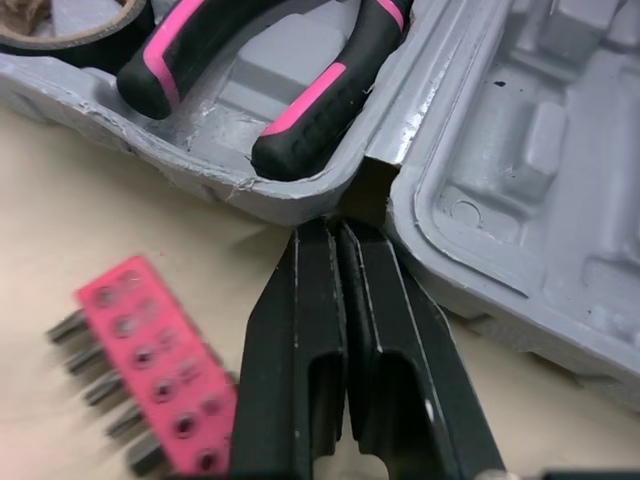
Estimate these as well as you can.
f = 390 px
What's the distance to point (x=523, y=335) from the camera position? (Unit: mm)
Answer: 78 millimeters or so.
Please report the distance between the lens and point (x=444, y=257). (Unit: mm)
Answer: I'd estimate 73 millimeters.
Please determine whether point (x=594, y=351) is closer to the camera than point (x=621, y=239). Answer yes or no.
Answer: yes
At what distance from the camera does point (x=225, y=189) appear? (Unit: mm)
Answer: It's roughly 84 millimeters from the lens.
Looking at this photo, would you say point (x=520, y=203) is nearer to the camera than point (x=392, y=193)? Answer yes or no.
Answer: no
